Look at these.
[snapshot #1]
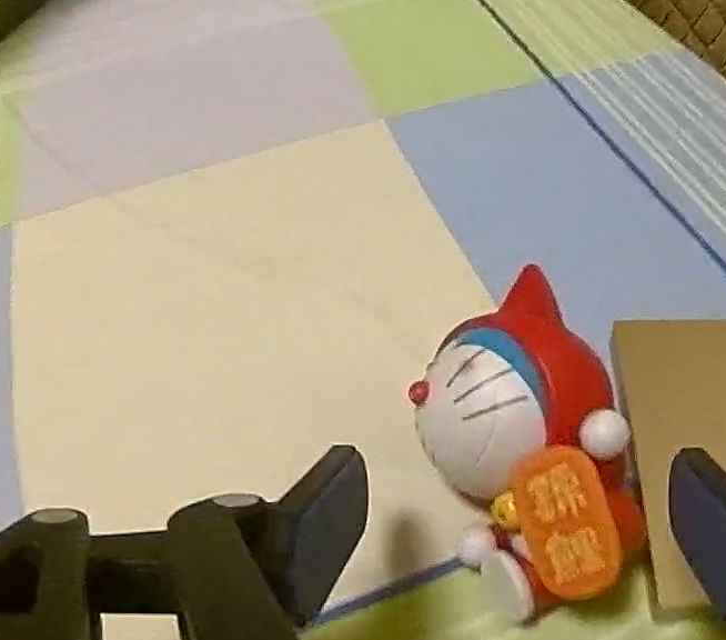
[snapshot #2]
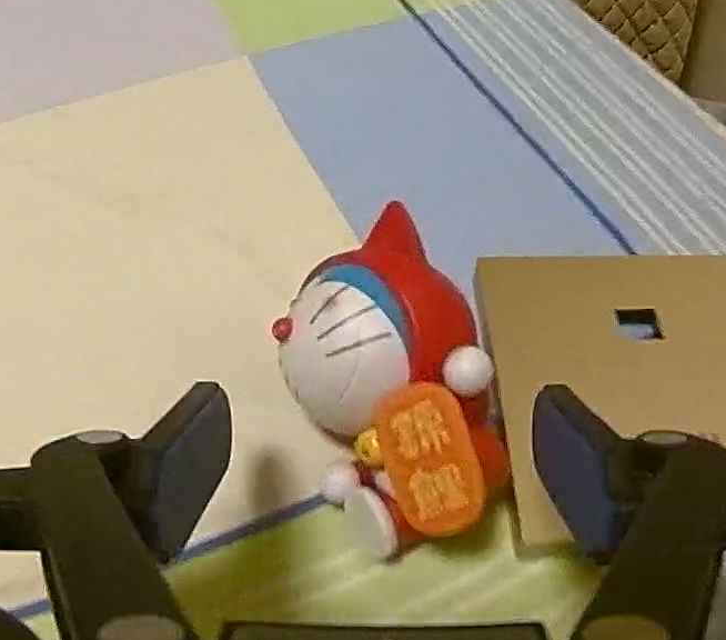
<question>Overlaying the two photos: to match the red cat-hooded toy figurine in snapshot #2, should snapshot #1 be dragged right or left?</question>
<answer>Left.</answer>
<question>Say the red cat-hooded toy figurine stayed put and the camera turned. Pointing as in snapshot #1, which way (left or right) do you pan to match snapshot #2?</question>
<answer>Right.</answer>
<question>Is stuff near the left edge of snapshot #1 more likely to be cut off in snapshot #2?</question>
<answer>Yes.</answer>
